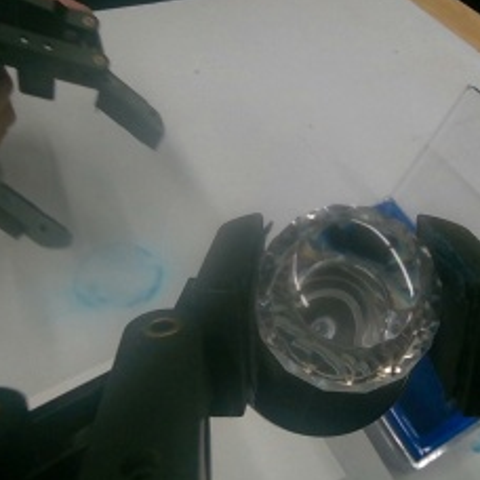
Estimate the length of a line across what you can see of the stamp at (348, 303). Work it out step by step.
Physical span ≈ 3.5 cm
Edge pixels: (348, 207), (348, 392)
Apparent span = 392 − 207 = 185 px
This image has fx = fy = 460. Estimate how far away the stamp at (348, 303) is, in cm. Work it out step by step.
Distance = focal length × physical span / apparent span = 460 × 3.5 / 185 = 8.7 cm
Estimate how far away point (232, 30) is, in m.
0.432
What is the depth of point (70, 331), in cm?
23.6
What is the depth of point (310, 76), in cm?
39.8
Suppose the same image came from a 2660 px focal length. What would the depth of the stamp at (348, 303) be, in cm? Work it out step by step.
Distance = focal length × physical span / apparent span = 2660 × 3.5 / 185 = 50.3 cm
